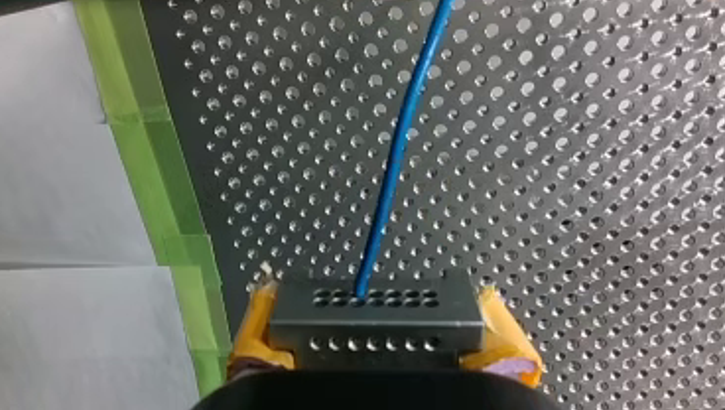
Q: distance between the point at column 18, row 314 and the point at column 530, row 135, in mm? 471 mm
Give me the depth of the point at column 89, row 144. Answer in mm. 461 mm
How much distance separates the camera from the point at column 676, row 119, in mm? 389 mm
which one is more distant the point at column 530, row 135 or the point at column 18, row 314 the point at column 18, row 314
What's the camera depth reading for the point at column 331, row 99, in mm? 418 mm
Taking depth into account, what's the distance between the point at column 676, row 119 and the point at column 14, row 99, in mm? 475 mm
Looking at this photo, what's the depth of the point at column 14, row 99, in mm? 459 mm
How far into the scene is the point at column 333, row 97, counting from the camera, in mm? 418 mm
